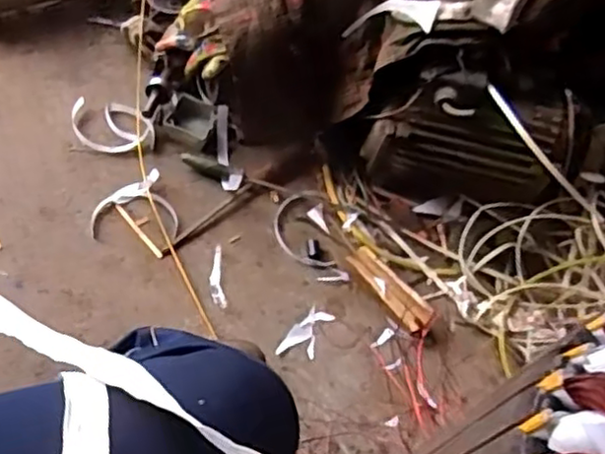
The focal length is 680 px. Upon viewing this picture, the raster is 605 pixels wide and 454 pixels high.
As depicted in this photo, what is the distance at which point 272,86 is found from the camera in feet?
3.389

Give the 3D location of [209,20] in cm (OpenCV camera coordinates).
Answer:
(-13.3, -28.9, 95.1)

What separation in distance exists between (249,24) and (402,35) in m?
0.195

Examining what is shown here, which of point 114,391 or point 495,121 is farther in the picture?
point 495,121

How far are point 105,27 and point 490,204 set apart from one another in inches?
27.55

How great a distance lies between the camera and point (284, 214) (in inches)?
40.89

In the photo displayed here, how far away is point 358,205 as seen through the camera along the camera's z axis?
1048mm

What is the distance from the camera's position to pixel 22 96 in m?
1.068

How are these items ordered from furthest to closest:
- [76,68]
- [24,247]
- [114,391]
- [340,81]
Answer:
[76,68]
[340,81]
[24,247]
[114,391]

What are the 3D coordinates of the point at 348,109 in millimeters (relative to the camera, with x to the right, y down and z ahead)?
(55, -166, 1010)

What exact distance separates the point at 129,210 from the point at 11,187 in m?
0.185

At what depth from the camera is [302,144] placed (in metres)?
1.063

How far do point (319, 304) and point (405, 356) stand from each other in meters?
0.128

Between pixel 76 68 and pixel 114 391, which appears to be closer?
pixel 114 391

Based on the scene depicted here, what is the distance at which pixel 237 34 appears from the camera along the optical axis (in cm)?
92.0

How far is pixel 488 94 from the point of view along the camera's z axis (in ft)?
3.124

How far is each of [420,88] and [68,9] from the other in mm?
645

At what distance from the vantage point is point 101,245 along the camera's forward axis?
0.944 m

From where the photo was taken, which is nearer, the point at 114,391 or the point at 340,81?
the point at 114,391

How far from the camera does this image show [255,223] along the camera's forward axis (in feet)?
3.356

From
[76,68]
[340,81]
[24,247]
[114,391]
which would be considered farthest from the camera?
[76,68]

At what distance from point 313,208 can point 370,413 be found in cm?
31.2

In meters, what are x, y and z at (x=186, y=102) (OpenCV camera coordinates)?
(-0.187, -0.199, 1.076)
